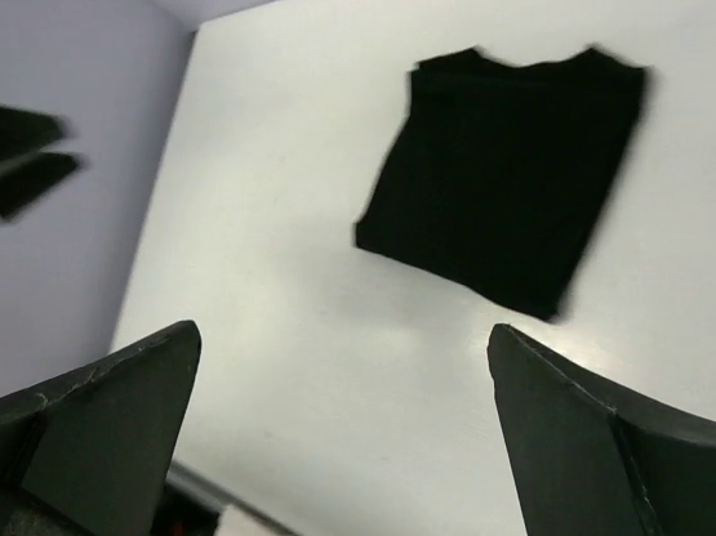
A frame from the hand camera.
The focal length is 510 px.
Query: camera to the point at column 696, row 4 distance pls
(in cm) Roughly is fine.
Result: The depth is 44 centimetres.
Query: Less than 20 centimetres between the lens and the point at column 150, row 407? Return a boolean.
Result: True
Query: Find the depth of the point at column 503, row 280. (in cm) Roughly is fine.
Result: That's 47 centimetres.
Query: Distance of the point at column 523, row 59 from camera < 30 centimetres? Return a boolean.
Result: False
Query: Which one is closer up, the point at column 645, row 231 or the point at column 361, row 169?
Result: The point at column 645, row 231 is closest.
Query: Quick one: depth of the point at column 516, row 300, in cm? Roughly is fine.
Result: The depth is 46 centimetres.
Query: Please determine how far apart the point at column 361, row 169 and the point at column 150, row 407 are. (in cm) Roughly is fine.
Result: approx 52 centimetres
